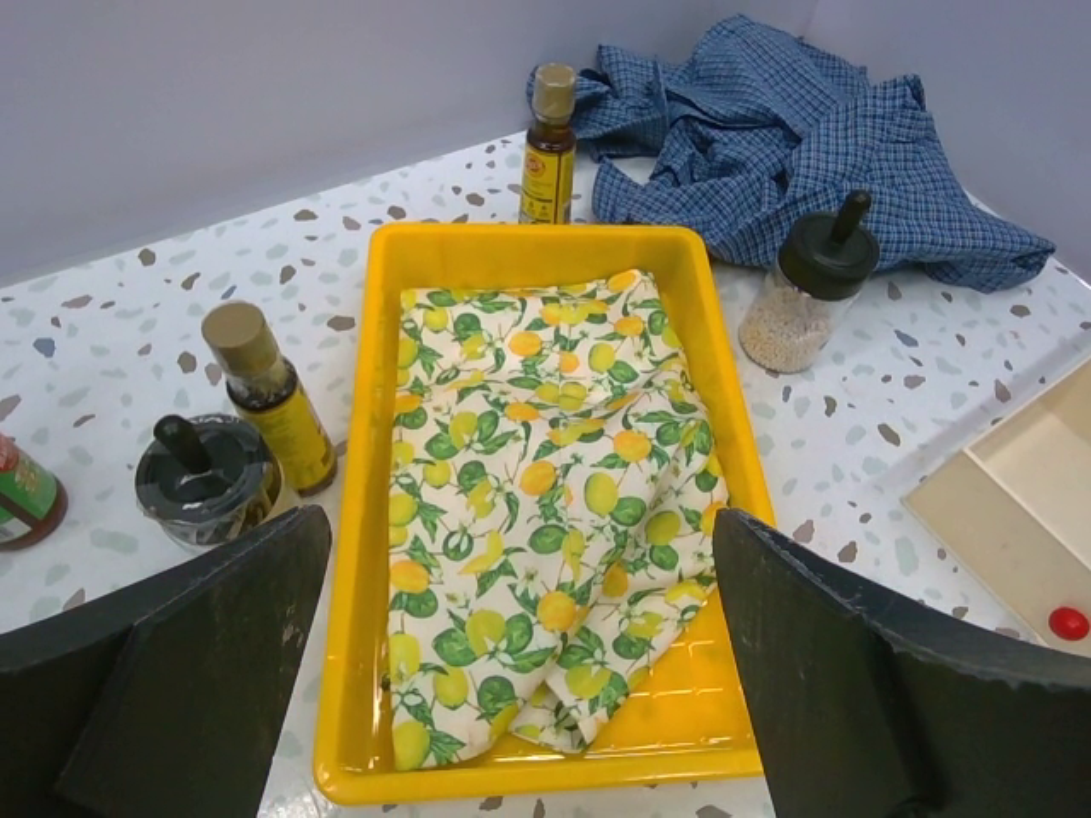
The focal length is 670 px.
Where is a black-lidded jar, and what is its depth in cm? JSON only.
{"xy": [827, 256], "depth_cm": 43.4}
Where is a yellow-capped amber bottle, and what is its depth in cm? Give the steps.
Position in the image: (551, 137)
Edges: (528, 142), (575, 145)
Size in the image = √((575 - 528)² + (145 - 142)²) = 47 px
Real size ≈ 3.5 cm
Depth = focal length · real size / size in the image = 670 · 3.5 / 47 = 49.9 cm
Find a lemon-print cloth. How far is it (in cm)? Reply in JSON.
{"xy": [558, 493], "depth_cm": 38.3}
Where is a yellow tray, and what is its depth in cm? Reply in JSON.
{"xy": [679, 728], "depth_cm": 37.2}
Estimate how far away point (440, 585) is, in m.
0.37
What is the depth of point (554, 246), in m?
0.50
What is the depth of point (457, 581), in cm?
37.4
